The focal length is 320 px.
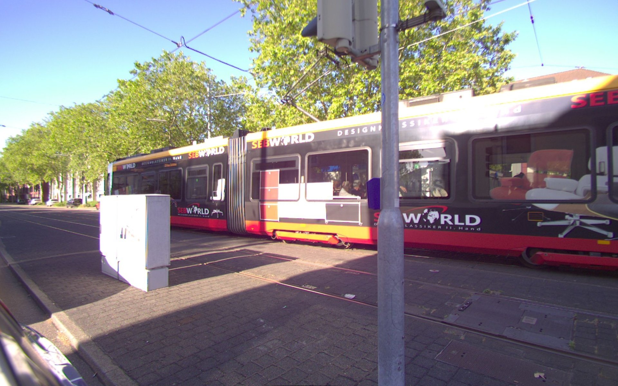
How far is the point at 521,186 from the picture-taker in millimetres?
5721

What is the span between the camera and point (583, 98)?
5.32m

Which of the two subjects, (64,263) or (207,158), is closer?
(64,263)

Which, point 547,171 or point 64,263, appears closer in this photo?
point 547,171

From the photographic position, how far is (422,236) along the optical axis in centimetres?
677

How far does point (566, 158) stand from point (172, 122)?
103 ft

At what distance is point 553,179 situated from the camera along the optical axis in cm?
550

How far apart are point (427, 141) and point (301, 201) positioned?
3.46m

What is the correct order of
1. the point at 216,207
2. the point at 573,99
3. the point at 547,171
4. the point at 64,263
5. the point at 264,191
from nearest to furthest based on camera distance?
the point at 573,99
the point at 547,171
the point at 64,263
the point at 264,191
the point at 216,207

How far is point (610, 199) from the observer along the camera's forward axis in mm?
5104

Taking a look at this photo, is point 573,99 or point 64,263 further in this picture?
point 64,263

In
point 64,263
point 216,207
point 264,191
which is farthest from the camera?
point 216,207

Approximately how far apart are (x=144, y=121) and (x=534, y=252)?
29.9 meters

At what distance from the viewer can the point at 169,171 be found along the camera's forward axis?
1300cm

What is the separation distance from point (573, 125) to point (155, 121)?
27.4 m

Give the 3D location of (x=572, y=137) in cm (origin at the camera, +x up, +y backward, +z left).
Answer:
(117, -706, -589)

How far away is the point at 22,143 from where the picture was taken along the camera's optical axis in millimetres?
59390

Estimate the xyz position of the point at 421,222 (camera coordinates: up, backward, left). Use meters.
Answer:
(-0.62, -6.79, -2.49)

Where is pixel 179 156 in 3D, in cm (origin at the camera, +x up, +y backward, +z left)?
(132, -1236, 478)

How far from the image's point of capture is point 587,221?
524cm

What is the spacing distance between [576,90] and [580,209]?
6.41ft

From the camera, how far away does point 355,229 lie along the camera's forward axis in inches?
301

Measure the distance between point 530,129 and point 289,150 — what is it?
5.50 m
